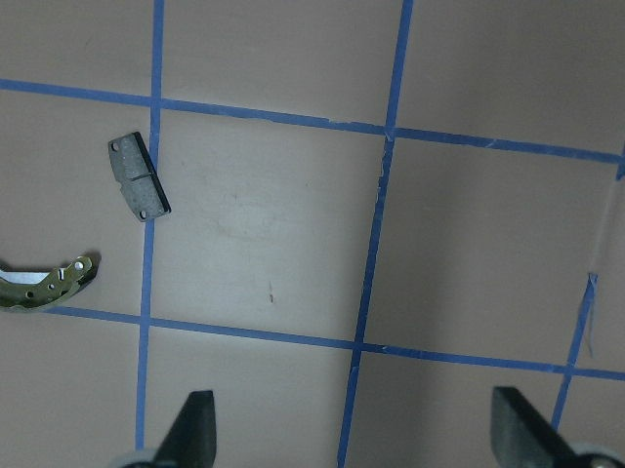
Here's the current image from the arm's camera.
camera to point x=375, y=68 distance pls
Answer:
44.8 centimeters
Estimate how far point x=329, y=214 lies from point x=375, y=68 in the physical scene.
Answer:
15.2 centimeters
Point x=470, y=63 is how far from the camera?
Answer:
44.5 centimeters
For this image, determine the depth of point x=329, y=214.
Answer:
47.9 centimeters
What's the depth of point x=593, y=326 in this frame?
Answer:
50.0 centimeters
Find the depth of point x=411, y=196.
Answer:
47.3 centimeters
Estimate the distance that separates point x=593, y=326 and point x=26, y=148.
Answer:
63.8 centimeters
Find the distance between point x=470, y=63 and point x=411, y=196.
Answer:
14.1 centimeters
